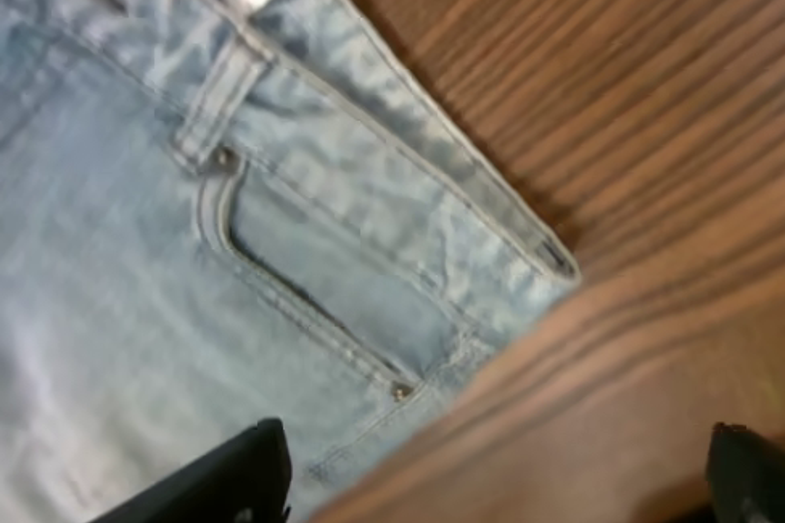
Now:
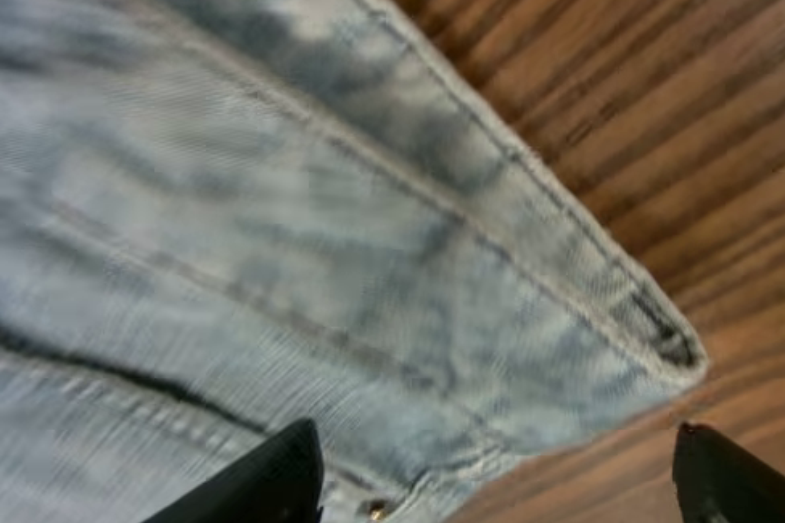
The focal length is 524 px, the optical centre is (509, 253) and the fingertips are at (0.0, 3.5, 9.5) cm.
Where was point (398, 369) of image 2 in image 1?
[419, 275]
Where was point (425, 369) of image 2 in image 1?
[433, 275]
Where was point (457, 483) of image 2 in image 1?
[450, 370]
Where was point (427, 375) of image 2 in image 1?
[433, 280]
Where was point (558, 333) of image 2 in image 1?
[495, 248]
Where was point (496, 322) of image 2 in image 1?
[466, 243]
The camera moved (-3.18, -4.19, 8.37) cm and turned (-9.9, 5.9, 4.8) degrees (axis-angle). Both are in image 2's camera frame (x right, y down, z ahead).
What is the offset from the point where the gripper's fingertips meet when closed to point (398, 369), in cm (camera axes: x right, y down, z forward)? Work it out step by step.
Same point in image 1: (419, 275)
Lens distortion: small
Without the rotation = (419, 275) rotated by (9.9, -5.9, -4.8) degrees = (360, 194)
Shift in y = 194 − 369 = -175 px
Pixels from centre = 194 − 253 = -59 px
Depth = (focal length × move down − pixels from centre × move ahead) / shift = (524 × (-4.19) − (-59) × 8.37) / (-175) = (-2195.56 − (-493.83)) / (-175) = -1701.73 / (-175) = 9.7 cm
Right of the camera = (x − centre x) × depth / focal length = (398 − 509) × 9.7 / 524 = -2.1 cm
Down from the camera = (y − centre y) × depth / focal length = (369 − 253) × 9.7 / 524 = 2.1 cm
From the fingertips = (right, down, depth) − fingertips = (-2.1, 2.1, 9.7) − (0.0, 3.5, 9.5) = (-2.1, -1.4, 0.2) cm
Is that point where the fingertips would close? maybe
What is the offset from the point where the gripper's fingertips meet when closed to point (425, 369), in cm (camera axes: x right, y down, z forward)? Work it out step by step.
Same point in image 1: (433, 275)
Lens distortion: small
Without the rotation = (433, 275) rotated by (9.9, -5.9, -4.8) degrees = (374, 192)
Shift in y = 192 − 369 = -177 px
Pixels from centre = 192 − 253 = -61 px
Depth = (focal length × move down − pixels from centre × move ahead) / shift = (524 × (-4.19) − (-61) × 8.37) / (-177) = (-2195.56 − (-510.57)) / (-177) = -1684.99 / (-177) = 9.5 cm
Right of the camera = (x − centre x) × depth / focal length = (425 − 509) × 9.5 / 524 = -1.5 cm
Down from the camera = (y − centre y) × depth / focal length = (369 − 253) × 9.5 / 524 = 2.1 cm
From the fingertips = (right, down, depth) − fingertips = (-1.5, 2.1, 9.5) − (0.0, 3.5, 9.5) = (-1.5, -1.4, 0.0) cm
Is that point where the fingertips would close? maybe
